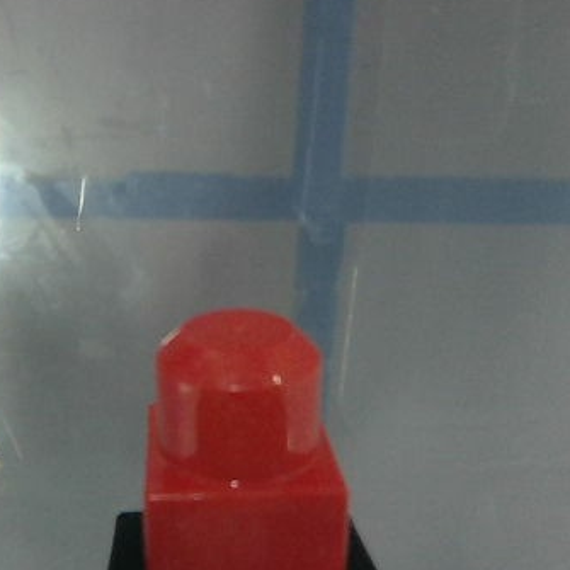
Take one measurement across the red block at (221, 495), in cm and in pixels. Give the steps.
Real span ~ 3.0 cm
Edge pixels: (145, 495), (347, 495)
Span in pixels = 347 - 145 = 202 px
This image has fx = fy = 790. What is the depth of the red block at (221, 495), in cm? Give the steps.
Depth = focal length * real span / span in pixels = 790 * 3.0 / 202 = 11.7 cm
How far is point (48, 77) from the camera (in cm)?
15.2
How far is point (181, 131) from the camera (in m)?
0.157
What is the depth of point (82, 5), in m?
0.149
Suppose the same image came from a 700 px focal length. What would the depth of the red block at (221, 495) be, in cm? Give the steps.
Depth = focal length * real span / span in pixels = 700 * 3.0 / 202 = 10.4 cm
